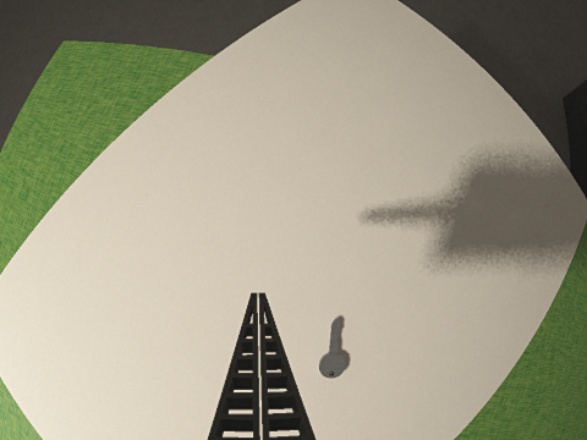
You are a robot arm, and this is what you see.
- the surface at [559, 67] or the key located at [333, 356] farther away: The surface at [559, 67]
- the surface at [221, 139] or the surface at [525, 31] farther away: The surface at [525, 31]
- the surface at [286, 293] or the surface at [203, 42] farther away: The surface at [203, 42]
- the surface at [248, 21] or the surface at [29, 109] farther away: The surface at [248, 21]
- range the key located at [333, 356] to the surface at [29, 109]: 383mm
